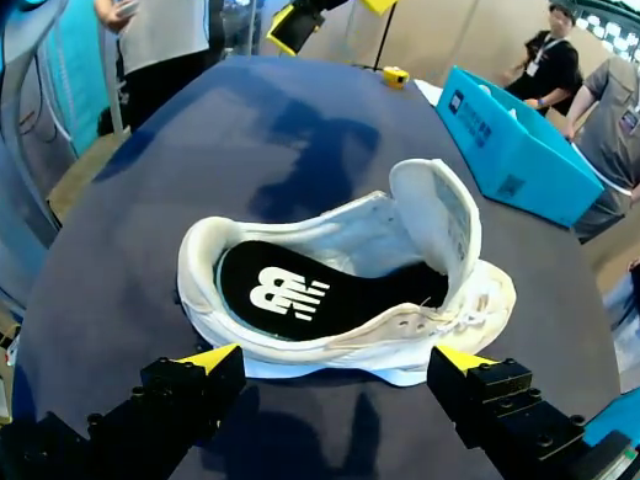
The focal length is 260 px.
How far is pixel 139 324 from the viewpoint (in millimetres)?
188

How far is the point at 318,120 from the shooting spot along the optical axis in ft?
1.418

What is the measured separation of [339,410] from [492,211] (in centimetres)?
37.4

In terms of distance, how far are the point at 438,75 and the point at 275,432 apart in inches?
88.97

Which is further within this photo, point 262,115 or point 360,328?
point 262,115

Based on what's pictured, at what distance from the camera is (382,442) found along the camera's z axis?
0.158 metres

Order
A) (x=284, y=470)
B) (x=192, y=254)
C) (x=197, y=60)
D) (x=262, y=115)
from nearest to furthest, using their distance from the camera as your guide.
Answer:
(x=192, y=254) → (x=284, y=470) → (x=262, y=115) → (x=197, y=60)

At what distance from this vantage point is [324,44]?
59.92 inches

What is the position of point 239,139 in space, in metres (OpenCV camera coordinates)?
(-0.126, -0.155, 0.367)

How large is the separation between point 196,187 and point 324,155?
184mm

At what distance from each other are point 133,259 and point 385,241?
0.827 ft

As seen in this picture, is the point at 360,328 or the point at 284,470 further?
the point at 284,470

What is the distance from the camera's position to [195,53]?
0.724m

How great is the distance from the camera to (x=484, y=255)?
0.966 ft

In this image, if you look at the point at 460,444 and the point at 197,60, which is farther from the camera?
the point at 197,60

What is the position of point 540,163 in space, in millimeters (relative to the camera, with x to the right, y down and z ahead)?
(353, -133, 293)

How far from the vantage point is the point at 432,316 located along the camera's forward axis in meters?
0.120

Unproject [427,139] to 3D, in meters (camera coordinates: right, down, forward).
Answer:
(0.210, -0.203, 0.457)

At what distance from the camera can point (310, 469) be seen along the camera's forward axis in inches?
5.53

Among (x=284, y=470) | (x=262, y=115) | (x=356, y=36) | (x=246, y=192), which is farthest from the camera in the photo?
(x=356, y=36)

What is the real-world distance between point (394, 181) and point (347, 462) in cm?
20.8

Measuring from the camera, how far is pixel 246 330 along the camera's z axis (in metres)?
0.123

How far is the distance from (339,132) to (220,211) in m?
0.247
